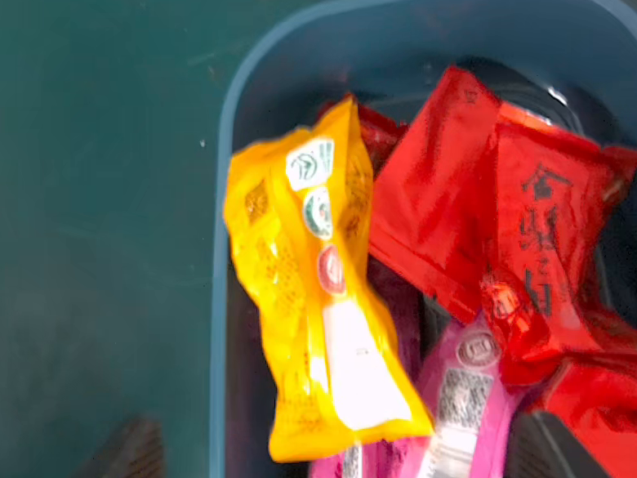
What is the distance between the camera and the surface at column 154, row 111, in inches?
11.7 in
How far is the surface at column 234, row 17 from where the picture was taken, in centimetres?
29.6 cm
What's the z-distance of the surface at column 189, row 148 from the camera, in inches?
11.4 in
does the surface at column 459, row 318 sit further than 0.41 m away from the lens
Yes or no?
No
